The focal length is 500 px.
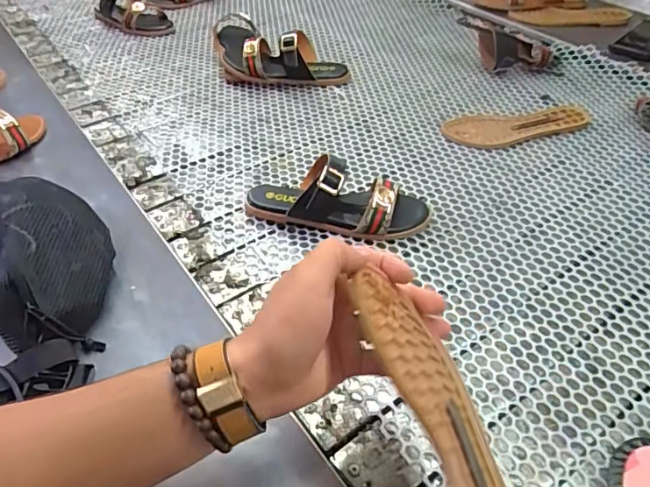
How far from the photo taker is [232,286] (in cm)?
55.5

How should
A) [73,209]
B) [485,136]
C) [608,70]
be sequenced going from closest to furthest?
[73,209], [485,136], [608,70]

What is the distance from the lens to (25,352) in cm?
44.3

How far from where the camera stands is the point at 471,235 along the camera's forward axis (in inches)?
24.07

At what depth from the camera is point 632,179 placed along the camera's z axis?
689 mm

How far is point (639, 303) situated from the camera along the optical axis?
0.535m

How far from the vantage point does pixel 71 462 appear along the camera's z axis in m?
0.307

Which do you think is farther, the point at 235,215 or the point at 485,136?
the point at 485,136

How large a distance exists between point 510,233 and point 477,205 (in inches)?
2.36

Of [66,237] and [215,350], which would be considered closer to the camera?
[215,350]

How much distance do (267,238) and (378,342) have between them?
30.8 cm

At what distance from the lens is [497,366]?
19.05 inches

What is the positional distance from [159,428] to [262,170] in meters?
0.461

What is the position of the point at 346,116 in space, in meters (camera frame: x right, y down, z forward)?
(0.036, -0.210, 0.823)

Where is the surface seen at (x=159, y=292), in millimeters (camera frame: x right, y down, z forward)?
(-169, 50, 509)

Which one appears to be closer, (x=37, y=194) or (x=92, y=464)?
(x=92, y=464)

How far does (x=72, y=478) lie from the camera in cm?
30.4

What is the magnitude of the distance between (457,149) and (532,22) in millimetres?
480

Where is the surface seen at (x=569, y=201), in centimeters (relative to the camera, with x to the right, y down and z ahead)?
(32.2, -5.5, 65.7)

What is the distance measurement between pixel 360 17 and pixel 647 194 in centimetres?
71.1

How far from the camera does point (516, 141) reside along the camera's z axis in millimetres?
750

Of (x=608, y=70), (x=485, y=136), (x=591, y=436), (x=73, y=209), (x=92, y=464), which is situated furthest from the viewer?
(x=608, y=70)

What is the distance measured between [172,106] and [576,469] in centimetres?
76.2
